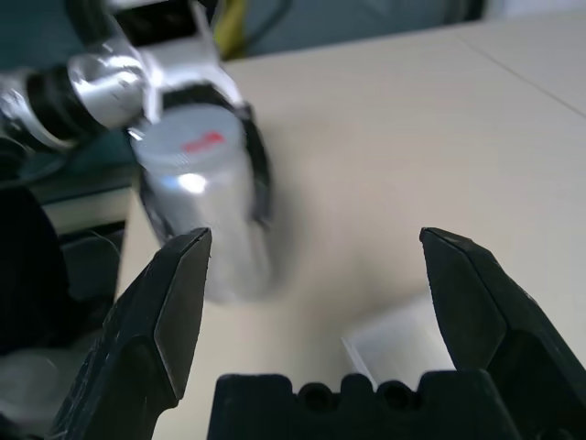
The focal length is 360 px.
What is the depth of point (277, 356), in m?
0.276
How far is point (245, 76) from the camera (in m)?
0.684
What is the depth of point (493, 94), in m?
0.530
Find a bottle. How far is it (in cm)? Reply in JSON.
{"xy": [196, 179], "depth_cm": 17.3}
